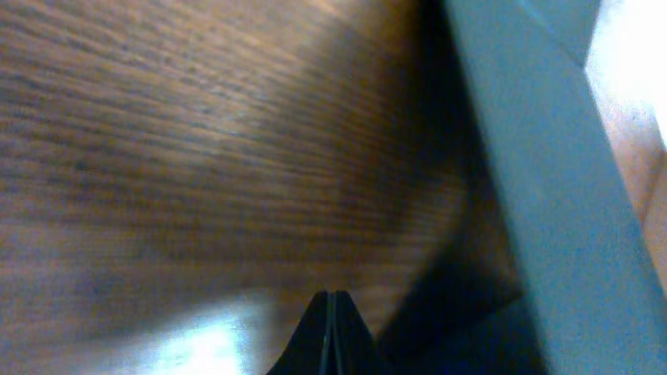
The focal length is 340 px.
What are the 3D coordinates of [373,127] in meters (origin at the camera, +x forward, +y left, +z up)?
(0.115, -0.013, 0.021)

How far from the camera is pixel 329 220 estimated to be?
0.110 meters

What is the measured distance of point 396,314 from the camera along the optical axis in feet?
0.480

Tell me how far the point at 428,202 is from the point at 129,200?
0.112 metres

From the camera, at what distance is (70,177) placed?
64 mm

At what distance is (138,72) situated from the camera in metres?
0.068

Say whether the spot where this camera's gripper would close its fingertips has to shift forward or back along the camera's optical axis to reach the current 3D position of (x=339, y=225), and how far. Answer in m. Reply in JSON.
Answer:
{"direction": "forward", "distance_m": 0.018}

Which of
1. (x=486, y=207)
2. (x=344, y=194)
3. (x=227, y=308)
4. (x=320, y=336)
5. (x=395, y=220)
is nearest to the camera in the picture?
(x=320, y=336)

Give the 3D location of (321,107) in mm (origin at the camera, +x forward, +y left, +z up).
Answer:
(99, 4, 23)

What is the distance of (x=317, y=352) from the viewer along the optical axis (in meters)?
0.061

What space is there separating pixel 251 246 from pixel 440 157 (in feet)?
0.298

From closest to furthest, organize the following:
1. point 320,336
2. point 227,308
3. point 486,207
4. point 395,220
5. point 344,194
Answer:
point 320,336 → point 227,308 → point 344,194 → point 395,220 → point 486,207

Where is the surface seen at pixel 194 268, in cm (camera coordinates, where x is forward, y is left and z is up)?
(8.3, 3.5, -2.0)

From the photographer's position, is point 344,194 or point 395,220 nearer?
point 344,194

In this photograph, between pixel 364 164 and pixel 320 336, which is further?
pixel 364 164

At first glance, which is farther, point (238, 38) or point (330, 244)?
point (330, 244)

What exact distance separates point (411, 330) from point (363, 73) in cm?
11.7

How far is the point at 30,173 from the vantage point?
0.196ft

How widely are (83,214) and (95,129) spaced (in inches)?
0.66

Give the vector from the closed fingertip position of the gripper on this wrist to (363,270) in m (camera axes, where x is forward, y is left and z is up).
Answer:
(0.031, -0.011, 0.003)

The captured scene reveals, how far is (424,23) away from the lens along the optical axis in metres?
0.122

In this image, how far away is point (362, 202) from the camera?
0.118 metres

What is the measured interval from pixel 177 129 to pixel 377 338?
0.369 feet

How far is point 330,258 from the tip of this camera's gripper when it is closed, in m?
0.021

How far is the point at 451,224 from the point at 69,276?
14.5 cm

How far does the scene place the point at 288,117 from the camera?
3.64 inches

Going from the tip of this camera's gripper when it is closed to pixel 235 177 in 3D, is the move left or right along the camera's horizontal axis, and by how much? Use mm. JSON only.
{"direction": "left", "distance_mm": 24}
